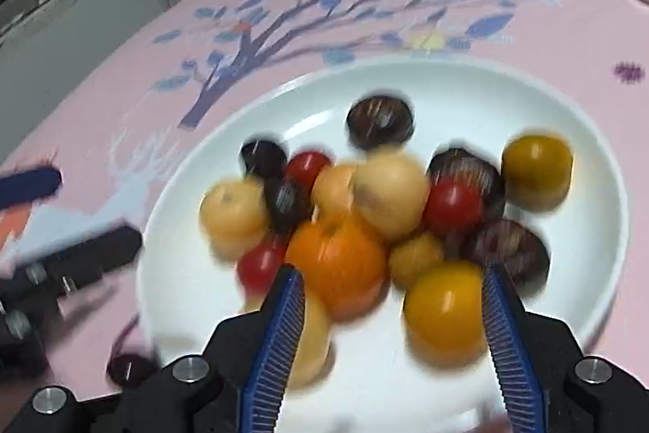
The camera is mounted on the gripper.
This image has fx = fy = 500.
> Exceeds 50 millimeters in width: the red tomato at pixel (x=456, y=208)?
[A] Yes
[B] No
B
> How far do you reckon the red tomato at pixel (x=456, y=208) is from the white plate at pixel (x=380, y=403)?
[A] 92 millimeters
[B] 169 millimeters
[C] 28 millimeters
[D] 51 millimeters
A
> Quick one: depth of the white plate?
[A] 190 millimeters
[B] 949 millimeters
[C] 325 millimeters
[D] 555 millimeters
A
> What distance is the red tomato at pixel (x=456, y=208) from the camera at?
[A] 219 millimeters
[B] 152 millimeters
[C] 106 millimeters
[D] 73 millimeters
A
